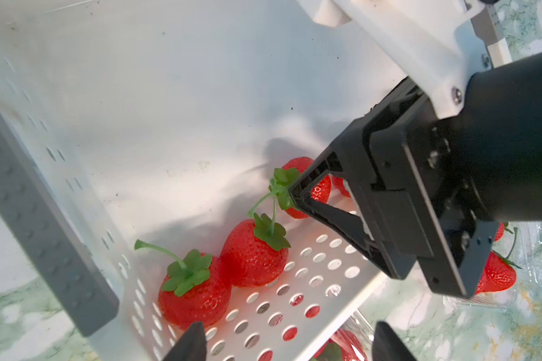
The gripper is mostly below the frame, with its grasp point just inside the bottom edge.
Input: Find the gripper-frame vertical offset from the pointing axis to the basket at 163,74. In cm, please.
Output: 5.0 up
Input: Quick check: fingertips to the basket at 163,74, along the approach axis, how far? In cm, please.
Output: 13.6
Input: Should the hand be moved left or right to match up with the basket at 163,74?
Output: left
